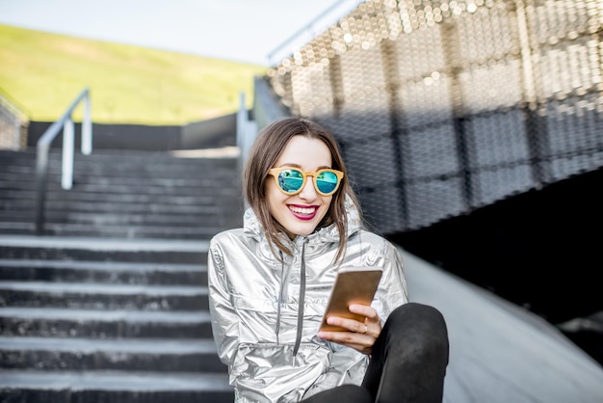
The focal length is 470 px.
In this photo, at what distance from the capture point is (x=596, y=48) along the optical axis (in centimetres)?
321

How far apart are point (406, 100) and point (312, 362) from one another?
3564mm

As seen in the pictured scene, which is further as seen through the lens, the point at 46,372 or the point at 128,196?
the point at 128,196

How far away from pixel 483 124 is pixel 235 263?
322 centimetres

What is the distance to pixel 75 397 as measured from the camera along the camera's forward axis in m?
2.40

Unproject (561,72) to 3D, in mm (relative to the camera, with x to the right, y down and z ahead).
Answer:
(1899, -941, 3461)

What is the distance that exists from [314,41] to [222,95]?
1114 centimetres

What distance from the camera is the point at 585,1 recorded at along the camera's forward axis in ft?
10.8

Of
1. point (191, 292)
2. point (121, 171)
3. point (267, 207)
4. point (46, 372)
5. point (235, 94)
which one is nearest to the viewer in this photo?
point (267, 207)

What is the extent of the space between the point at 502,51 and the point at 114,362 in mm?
3682

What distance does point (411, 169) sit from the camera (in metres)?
4.42

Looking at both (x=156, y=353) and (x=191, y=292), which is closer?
(x=156, y=353)

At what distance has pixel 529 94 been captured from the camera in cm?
371

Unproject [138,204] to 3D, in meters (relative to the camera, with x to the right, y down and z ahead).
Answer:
(-1.65, 0.03, 4.79)

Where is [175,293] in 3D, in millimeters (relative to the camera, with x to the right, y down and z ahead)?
(-834, 611, 3141)

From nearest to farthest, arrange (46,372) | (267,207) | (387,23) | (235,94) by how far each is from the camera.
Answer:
(267,207)
(46,372)
(387,23)
(235,94)

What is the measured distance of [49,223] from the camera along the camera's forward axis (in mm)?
4414

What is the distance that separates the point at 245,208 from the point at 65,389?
5.27 feet

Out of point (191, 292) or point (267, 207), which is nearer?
point (267, 207)

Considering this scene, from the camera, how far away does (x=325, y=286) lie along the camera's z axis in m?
1.44

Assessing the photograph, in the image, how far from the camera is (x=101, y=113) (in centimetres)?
1274

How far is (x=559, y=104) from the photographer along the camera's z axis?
11.5 ft

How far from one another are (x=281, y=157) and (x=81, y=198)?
4.02m
